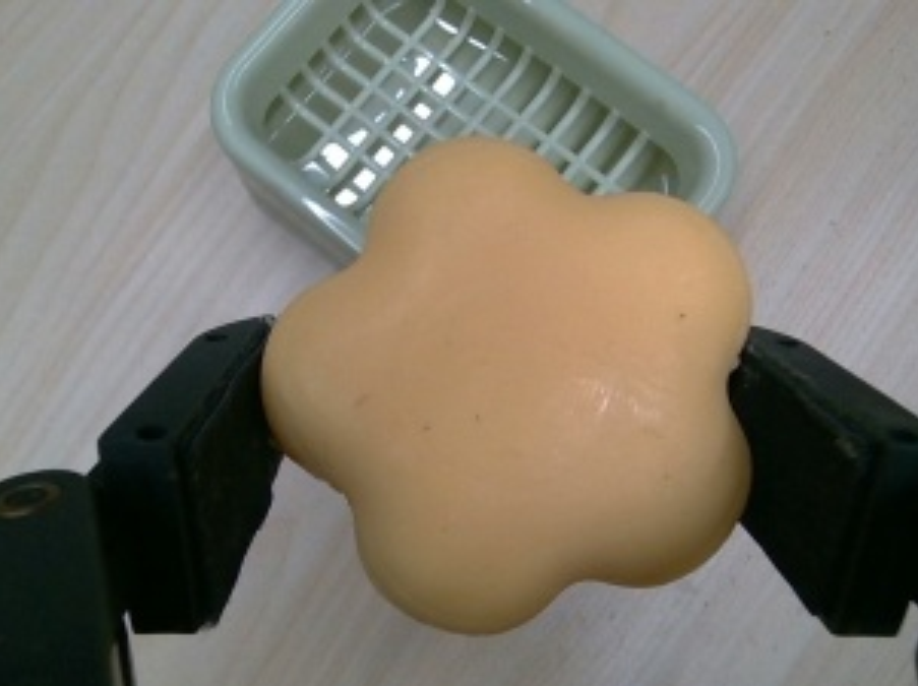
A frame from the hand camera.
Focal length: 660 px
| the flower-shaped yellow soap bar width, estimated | 0.057 m. |
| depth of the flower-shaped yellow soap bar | 0.079 m. |
